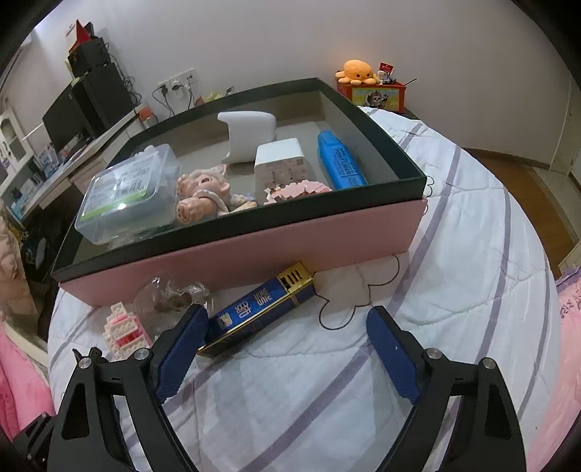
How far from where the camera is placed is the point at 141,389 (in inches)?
1.96

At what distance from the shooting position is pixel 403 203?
3.89 inches

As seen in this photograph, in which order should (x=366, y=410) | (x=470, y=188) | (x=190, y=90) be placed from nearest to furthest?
(x=366, y=410)
(x=470, y=188)
(x=190, y=90)

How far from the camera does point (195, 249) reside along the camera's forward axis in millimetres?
107

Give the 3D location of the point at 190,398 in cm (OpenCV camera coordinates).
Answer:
(-5.7, 8.9, 10.2)

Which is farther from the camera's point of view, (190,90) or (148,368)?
(190,90)

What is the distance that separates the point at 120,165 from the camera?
136 mm

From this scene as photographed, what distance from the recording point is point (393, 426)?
0.250ft

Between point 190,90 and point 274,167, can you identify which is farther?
point 190,90

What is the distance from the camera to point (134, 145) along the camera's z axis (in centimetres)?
24.8

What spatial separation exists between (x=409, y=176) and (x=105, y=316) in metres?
0.250

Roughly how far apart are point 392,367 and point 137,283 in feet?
0.505

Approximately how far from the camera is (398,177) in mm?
114

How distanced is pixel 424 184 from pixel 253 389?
13.8 cm

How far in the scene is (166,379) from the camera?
63 mm

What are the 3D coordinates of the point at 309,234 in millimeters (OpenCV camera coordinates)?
(11, -7, 109)

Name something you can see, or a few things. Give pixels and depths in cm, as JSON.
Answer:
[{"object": "quilt", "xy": [454, 254], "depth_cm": 12.2}, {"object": "blue-and-gold tin", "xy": [259, 312], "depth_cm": 11.3}, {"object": "pink box", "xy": [254, 247], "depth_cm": 11.1}, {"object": "toy-brick model", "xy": [125, 330], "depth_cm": 9.3}]

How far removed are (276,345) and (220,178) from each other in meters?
0.123
